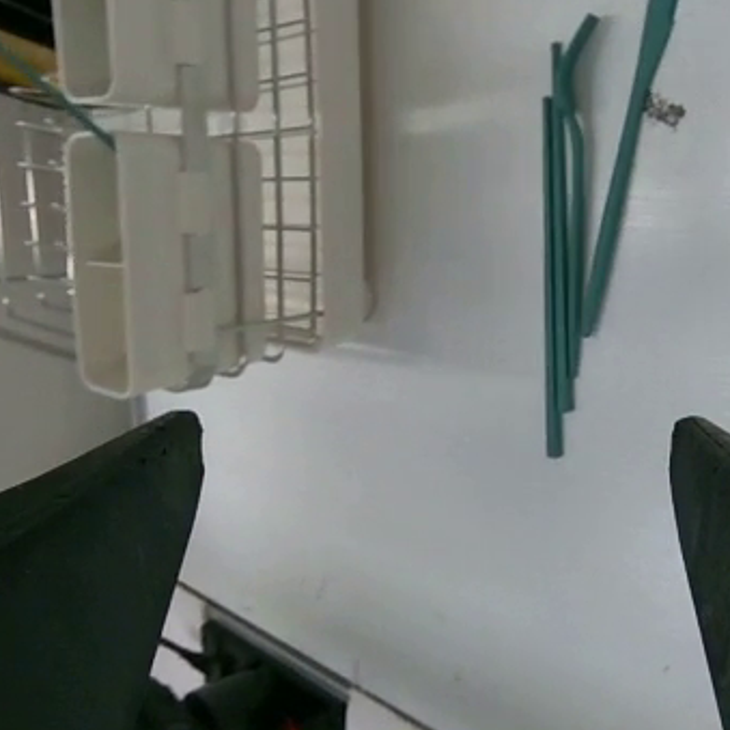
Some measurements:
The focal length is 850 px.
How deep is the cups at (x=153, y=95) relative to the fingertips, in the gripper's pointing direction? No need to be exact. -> About 10 inches, forward only.
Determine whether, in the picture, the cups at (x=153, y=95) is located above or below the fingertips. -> The cups at (x=153, y=95) appears above the fingertips in the picture.
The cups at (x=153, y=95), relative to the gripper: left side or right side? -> My answer: left.
